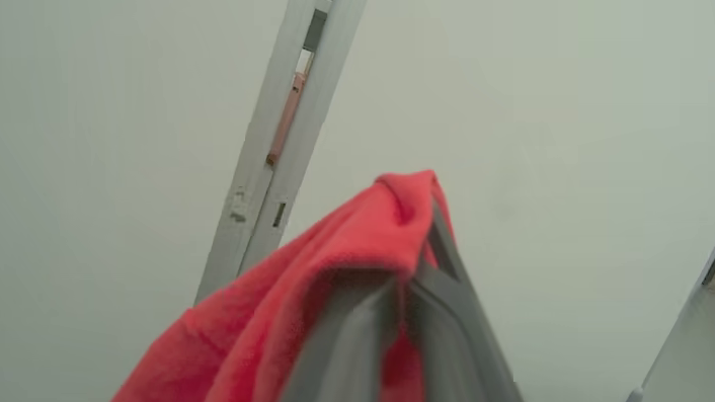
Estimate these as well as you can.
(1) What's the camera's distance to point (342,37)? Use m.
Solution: 0.55 metres
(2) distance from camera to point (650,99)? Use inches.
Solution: 29 inches
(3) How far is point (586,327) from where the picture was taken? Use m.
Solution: 0.89 metres
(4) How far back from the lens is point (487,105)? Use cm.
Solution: 64 centimetres
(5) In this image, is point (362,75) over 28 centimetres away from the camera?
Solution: Yes
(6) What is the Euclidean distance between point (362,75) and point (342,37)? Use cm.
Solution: 5 centimetres
